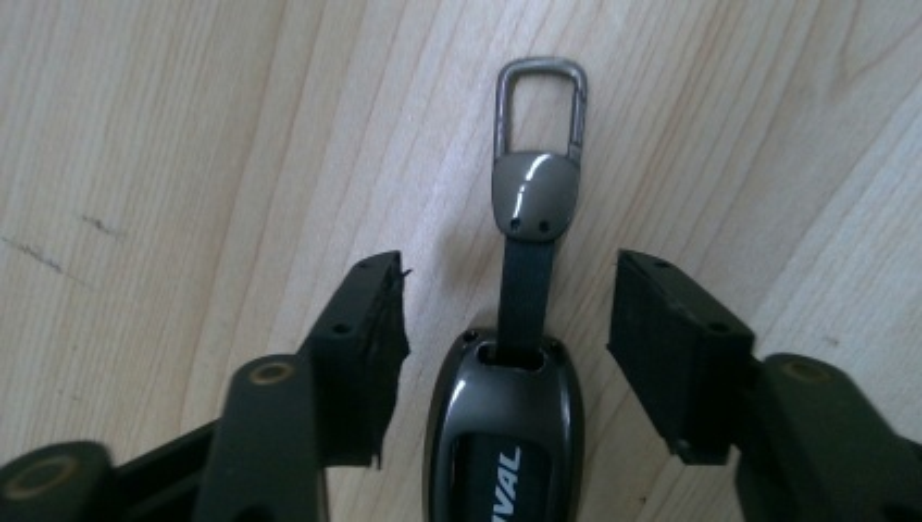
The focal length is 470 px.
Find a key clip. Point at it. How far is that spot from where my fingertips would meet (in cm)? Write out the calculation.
Where the fingertips would meet: at (501, 292), depth ≈ 11.4 cm
Key clip: at (536, 177), depth ≈ 11.1 cm
Ahead = object depth - fingertip depth = 11.1 - 11.4 = -0.3 cm
Right of the fingertips ≈ 0.8 cm
Down from the fingertips ≈ -2.7 cm
Distance = √(ahead² + right² + down²) = √((-0.3)² + 0.8² + (-2.7)²) = 2.8 cm
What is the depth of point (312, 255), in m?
0.14
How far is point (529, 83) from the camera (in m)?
0.12
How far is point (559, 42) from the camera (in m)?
0.11
